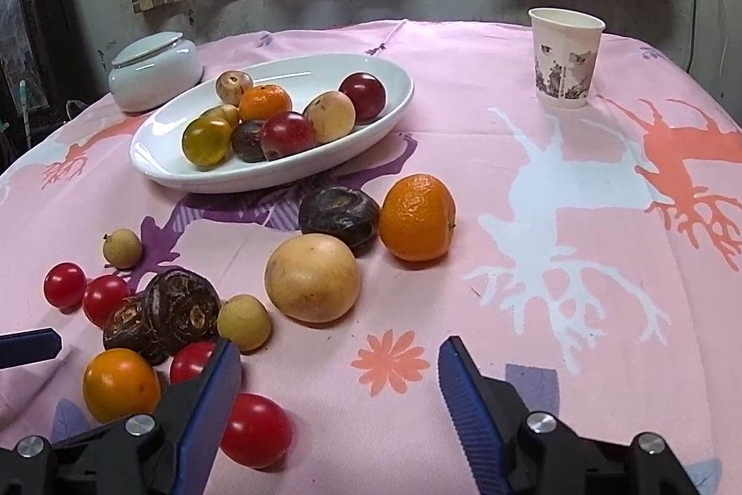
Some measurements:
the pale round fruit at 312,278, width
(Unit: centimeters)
4.5
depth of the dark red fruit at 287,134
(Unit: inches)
10.2
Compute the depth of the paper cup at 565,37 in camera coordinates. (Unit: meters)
0.263
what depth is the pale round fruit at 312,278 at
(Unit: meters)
0.177
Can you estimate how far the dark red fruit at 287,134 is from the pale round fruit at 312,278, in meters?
0.124
